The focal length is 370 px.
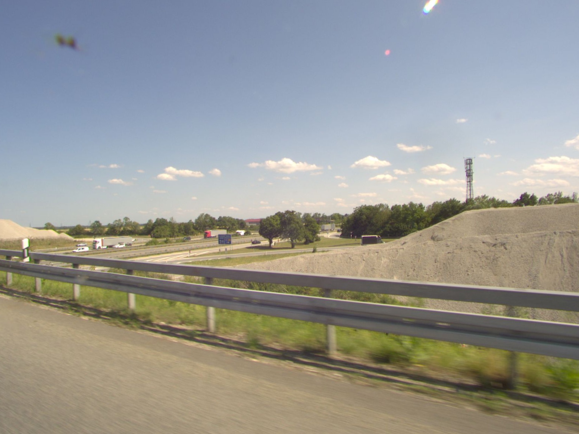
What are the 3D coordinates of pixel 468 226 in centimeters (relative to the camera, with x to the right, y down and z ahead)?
(1996, 106, 4255)

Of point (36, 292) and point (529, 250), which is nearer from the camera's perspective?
point (36, 292)

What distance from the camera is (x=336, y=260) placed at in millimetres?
40490

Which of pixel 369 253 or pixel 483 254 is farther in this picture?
pixel 369 253

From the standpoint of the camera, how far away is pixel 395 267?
3646 cm

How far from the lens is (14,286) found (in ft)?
31.4

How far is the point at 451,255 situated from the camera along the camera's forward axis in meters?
34.3

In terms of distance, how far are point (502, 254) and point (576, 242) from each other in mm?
4896

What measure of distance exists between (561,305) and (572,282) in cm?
228

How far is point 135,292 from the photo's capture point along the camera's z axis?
6.09 m

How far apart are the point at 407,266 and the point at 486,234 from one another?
11.2 m

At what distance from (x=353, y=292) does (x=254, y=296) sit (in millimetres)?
9489

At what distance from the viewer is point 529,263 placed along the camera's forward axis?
99.5 feet

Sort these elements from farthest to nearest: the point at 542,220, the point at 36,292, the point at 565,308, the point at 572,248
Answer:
the point at 542,220 → the point at 572,248 → the point at 565,308 → the point at 36,292

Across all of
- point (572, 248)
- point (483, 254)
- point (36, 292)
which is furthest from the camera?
point (483, 254)

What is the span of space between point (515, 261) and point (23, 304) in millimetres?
33571

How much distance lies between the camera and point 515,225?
39907mm

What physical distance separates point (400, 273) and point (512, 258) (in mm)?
8970

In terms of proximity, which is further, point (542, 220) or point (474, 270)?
point (542, 220)

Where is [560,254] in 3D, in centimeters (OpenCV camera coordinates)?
(2081, 282, 2968)

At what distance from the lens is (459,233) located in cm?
4200

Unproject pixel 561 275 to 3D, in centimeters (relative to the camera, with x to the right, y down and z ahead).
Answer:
(1982, 416, 2819)

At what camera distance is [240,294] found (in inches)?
1412
